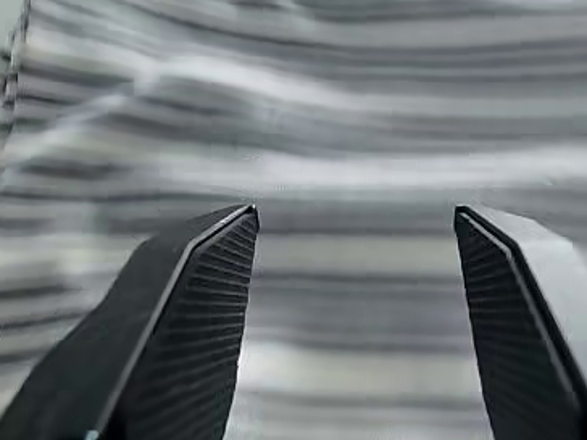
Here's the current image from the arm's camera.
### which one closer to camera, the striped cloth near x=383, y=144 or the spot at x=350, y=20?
striped cloth near x=383, y=144

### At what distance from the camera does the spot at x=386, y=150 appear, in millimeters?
175

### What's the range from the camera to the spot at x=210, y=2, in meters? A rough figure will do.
0.21

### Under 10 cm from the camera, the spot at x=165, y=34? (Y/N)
N

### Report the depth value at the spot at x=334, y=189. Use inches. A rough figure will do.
7

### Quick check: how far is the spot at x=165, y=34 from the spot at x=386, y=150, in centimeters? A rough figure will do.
10

